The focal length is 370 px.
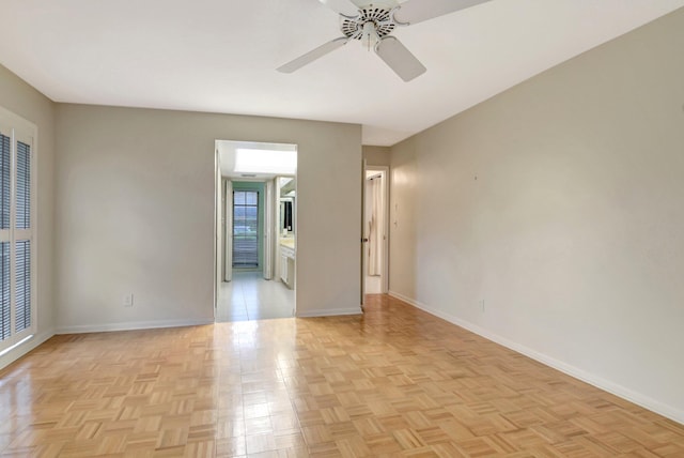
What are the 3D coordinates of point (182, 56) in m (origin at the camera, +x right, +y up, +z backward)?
(-1.22, 1.32, -2.85)

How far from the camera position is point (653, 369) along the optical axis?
239 centimetres

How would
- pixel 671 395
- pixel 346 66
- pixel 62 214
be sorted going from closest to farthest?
pixel 671 395, pixel 346 66, pixel 62 214

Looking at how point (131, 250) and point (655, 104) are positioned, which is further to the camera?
point (131, 250)

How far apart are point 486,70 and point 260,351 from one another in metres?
3.17

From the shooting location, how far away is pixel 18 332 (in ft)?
10.8

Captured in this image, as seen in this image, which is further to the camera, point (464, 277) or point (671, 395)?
point (464, 277)

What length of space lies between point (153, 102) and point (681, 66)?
4.44 m

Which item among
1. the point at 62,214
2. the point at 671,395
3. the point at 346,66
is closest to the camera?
the point at 671,395

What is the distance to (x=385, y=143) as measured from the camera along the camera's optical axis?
6066mm

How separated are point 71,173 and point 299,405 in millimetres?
3572

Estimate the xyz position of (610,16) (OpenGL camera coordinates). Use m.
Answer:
(1.67, 1.32, -2.32)

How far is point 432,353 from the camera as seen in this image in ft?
11.2

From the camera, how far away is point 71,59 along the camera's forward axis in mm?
2930

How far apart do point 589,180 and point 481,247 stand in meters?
1.38

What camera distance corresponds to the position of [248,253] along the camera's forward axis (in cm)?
950

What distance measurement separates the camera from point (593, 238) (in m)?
2.78

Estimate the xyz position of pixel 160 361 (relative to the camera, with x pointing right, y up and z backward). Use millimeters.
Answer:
(-1571, -1145, -3230)

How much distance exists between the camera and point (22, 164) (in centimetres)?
338

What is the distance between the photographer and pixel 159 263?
14.0 feet

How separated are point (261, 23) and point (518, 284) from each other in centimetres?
305

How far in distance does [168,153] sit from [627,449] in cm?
468

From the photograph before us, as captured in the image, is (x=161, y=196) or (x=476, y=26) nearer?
(x=476, y=26)
